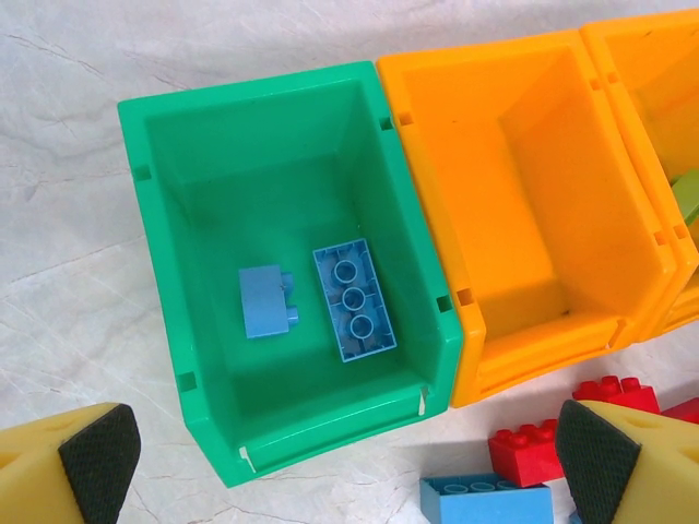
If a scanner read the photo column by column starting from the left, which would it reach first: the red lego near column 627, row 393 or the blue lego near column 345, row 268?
the blue lego

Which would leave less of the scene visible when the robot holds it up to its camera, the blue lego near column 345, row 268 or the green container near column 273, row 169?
the green container

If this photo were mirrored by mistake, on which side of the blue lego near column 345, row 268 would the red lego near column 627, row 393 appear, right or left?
left

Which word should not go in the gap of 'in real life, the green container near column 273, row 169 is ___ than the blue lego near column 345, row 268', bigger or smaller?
smaller

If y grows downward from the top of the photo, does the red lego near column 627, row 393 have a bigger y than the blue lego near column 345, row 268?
yes

